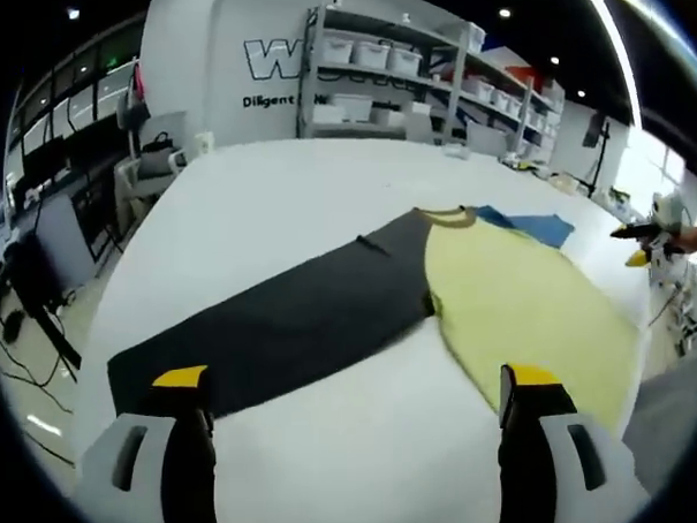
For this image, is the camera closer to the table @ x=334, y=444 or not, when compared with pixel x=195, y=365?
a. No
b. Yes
b
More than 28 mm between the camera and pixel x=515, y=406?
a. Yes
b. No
a
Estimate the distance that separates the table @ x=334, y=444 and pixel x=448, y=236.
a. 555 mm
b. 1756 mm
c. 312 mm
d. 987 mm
c
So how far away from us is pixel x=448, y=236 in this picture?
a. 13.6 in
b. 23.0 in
a
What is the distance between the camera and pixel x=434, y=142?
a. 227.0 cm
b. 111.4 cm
a
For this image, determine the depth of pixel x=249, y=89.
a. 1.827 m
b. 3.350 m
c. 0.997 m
a
